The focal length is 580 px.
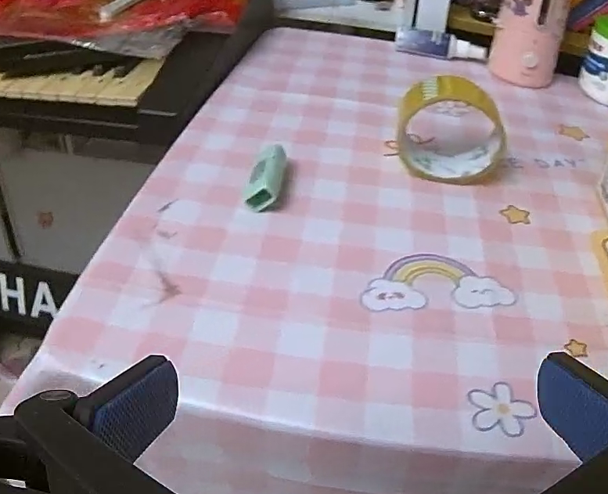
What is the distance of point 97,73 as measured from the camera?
0.574 m

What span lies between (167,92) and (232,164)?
13.4cm

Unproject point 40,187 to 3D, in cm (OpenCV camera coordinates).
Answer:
(-54.7, -11.6, 111.8)

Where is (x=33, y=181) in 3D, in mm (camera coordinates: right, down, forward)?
(-560, -128, 1110)

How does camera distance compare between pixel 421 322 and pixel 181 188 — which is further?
pixel 181 188

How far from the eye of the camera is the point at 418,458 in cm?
29.1

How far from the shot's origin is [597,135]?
583 millimetres

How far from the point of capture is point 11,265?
0.896m

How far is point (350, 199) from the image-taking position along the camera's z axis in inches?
17.90

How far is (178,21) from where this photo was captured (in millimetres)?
586

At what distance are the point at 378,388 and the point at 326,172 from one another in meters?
0.218

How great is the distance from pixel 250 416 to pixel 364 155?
0.924 feet

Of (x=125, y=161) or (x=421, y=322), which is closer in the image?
(x=421, y=322)

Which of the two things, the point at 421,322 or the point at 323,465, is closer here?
the point at 323,465

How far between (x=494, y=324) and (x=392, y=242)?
98 mm

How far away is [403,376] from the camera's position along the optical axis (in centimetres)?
32.4

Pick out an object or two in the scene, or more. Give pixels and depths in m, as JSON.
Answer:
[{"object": "worktop", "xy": [327, 306], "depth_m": 0.365}]

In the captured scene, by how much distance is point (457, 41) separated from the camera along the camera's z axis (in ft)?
2.278
